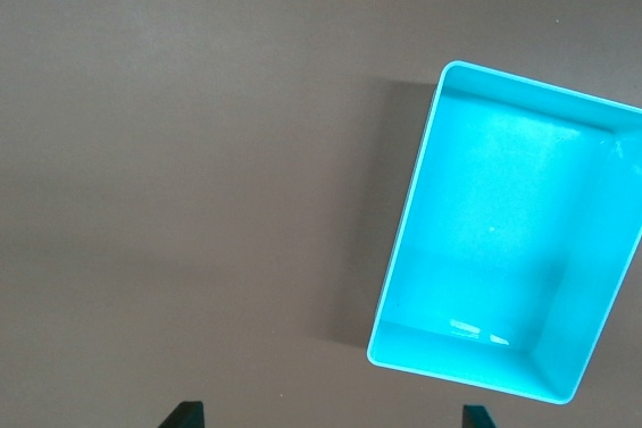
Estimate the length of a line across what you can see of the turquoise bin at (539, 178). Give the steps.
Physical size ≈ 32.3 cm
Opposite edges: (486, 388), (565, 88)
Size in pixels = √((565 - 486)² + (388 - 88)²) = 310 px
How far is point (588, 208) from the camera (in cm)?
53.9
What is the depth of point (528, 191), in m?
0.535
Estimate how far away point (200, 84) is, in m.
0.507
